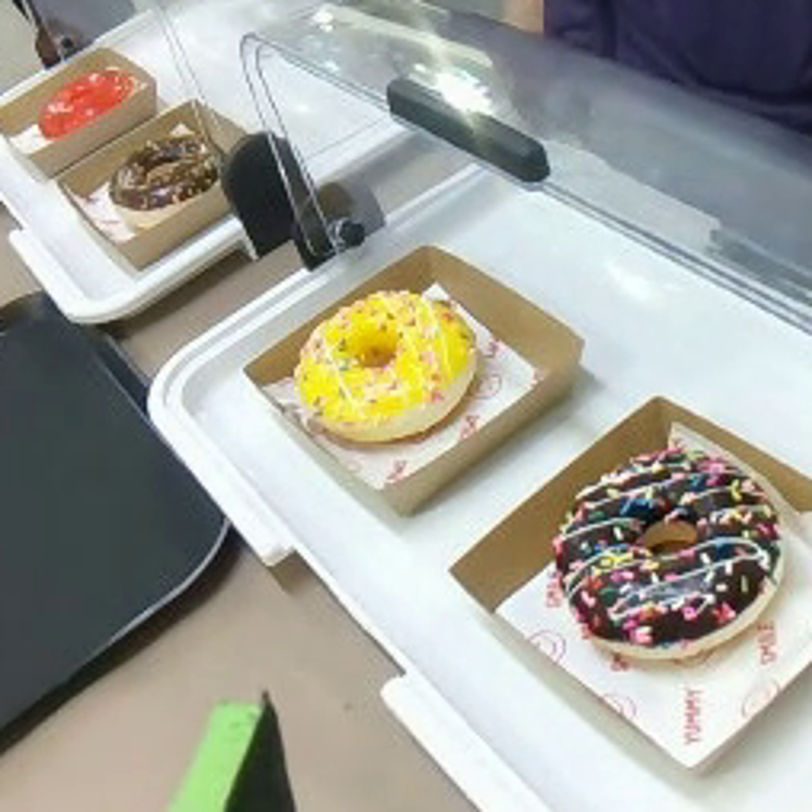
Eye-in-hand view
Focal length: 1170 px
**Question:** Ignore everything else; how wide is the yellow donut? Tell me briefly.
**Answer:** The real-world width of the yellow donut is close to 9.0 cm.

